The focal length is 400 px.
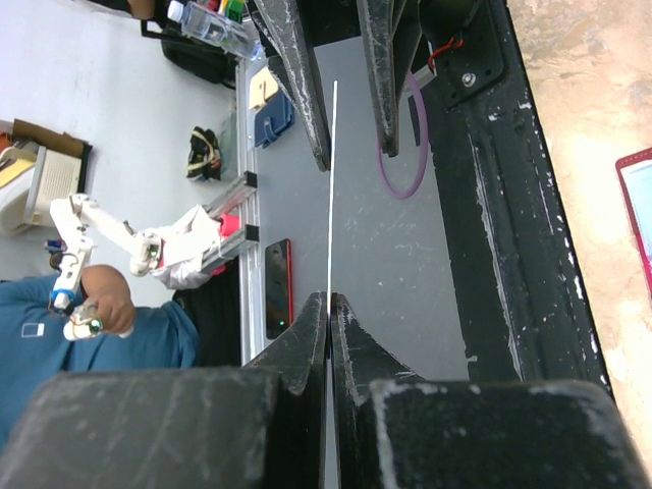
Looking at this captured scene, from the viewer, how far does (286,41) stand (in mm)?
136

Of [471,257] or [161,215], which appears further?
[161,215]

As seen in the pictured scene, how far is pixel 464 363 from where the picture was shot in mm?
374

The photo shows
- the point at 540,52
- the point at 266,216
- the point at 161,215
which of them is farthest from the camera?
the point at 161,215

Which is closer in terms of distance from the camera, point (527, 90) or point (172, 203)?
point (527, 90)

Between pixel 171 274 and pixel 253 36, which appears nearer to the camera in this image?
pixel 253 36

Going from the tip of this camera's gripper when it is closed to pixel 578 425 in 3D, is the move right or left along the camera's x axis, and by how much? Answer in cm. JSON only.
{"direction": "right", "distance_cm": 2.0}

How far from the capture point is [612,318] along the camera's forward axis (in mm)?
290

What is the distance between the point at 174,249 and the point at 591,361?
31.98 inches

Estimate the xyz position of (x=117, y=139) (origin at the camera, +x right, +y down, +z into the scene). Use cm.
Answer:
(-126.4, -65.2, 232.1)

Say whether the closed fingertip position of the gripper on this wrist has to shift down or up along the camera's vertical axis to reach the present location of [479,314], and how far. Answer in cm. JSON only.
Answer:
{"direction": "down", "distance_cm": 4.1}

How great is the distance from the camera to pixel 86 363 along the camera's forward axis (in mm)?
829

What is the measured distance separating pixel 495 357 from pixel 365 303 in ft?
0.581

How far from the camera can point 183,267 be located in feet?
2.957

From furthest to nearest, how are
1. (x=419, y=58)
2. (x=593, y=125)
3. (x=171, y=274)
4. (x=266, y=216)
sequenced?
(x=171, y=274) → (x=266, y=216) → (x=419, y=58) → (x=593, y=125)

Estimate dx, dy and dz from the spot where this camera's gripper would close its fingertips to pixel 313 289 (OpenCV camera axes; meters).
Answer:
(-0.029, 0.039, 0.434)

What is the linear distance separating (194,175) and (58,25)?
1109 millimetres

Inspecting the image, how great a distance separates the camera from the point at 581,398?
0.032 meters

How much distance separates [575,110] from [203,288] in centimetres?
87.0

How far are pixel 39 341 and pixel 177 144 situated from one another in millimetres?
1972

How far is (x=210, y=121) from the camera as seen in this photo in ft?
8.755

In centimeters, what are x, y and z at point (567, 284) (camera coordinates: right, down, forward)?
(18.5, 2.7, 31.4)

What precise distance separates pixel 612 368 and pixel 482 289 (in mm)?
115

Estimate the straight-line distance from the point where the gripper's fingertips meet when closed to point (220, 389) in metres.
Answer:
0.117

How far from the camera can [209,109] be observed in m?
2.678

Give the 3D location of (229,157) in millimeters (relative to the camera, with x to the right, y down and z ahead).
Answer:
(-655, -586, 2514)

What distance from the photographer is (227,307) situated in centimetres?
95.5
